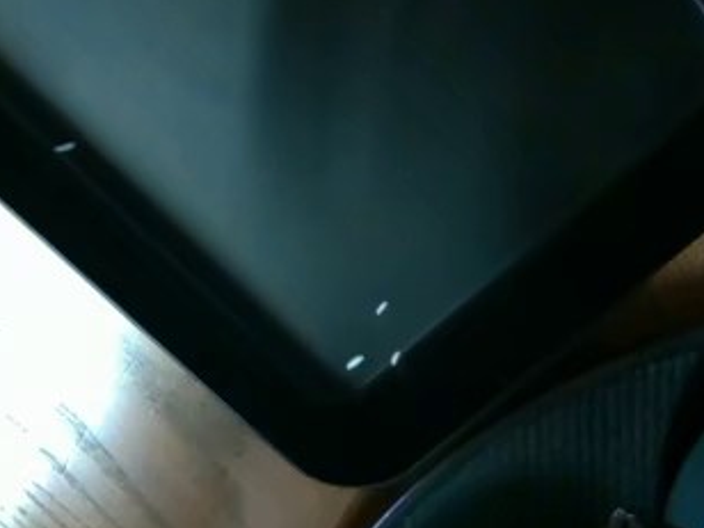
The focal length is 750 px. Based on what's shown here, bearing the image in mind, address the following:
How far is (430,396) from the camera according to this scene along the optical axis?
247mm

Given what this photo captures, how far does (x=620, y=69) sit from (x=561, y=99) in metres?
0.019

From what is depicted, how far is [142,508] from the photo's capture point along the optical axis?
0.857 ft

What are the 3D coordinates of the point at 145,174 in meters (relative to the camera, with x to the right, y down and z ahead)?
(-0.066, -0.028, 0.229)

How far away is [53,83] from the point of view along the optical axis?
0.217 metres

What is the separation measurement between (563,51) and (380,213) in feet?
0.239

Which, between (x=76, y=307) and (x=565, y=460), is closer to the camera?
(x=76, y=307)

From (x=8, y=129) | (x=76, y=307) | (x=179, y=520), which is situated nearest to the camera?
(x=8, y=129)

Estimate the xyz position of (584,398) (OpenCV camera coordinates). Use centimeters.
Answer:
(7.8, 4.7, 26.8)

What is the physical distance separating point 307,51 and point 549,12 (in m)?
0.073

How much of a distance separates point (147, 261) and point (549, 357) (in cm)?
12.6

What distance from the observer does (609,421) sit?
10.69 inches

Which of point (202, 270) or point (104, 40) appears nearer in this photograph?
point (104, 40)

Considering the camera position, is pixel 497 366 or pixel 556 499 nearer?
pixel 497 366

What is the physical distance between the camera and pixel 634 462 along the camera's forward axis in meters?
0.278

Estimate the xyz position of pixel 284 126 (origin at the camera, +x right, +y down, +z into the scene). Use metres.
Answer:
(-0.022, -0.042, 0.232)

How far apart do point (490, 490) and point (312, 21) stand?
0.172 m

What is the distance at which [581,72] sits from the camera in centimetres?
24.1

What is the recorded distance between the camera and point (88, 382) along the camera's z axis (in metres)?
0.245

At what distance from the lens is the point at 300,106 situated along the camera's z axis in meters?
0.231

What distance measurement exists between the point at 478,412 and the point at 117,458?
0.412ft

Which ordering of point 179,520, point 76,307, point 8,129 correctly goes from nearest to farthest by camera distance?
point 8,129 < point 76,307 < point 179,520

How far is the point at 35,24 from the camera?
21.2 cm
